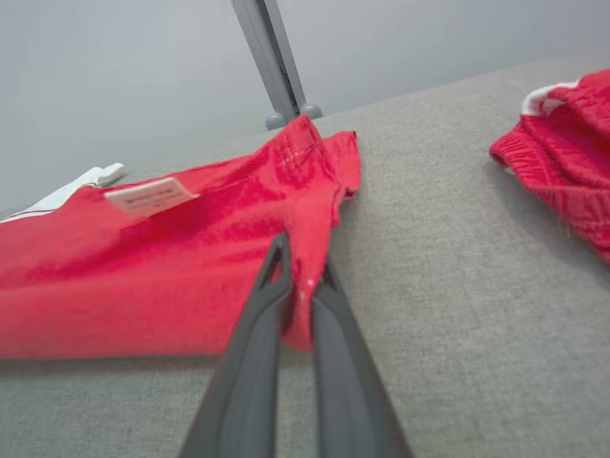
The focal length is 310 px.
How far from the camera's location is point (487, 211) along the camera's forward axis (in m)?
0.171

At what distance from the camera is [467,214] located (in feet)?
0.570

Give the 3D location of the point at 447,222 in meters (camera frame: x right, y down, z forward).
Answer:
(0.079, -0.004, 0.173)

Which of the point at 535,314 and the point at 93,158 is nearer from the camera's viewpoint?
the point at 535,314

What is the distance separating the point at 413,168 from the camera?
211 mm

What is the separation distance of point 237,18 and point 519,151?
48.3 centimetres

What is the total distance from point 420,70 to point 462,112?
13.65 inches

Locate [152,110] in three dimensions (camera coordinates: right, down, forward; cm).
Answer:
(-29.4, -23.0, 59.7)

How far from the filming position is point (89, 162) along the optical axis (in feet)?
2.267

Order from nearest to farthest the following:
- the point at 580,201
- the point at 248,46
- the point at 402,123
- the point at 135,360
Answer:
the point at 580,201 < the point at 135,360 < the point at 402,123 < the point at 248,46

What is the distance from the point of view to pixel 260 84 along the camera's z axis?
0.560 meters

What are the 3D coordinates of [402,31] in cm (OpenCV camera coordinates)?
(15.5, -31.3, 48.8)

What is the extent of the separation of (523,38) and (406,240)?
1.729 feet

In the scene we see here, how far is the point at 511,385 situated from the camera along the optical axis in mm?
117

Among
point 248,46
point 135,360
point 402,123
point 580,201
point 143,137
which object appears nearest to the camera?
point 580,201

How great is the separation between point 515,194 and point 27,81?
0.783 meters

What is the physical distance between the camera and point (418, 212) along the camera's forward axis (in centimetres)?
18.3

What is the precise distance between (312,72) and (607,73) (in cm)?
45.4

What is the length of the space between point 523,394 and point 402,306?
5.5 cm

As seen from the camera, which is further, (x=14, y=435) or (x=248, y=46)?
(x=248, y=46)

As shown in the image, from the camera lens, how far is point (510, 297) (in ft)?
0.452

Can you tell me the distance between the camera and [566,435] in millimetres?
104
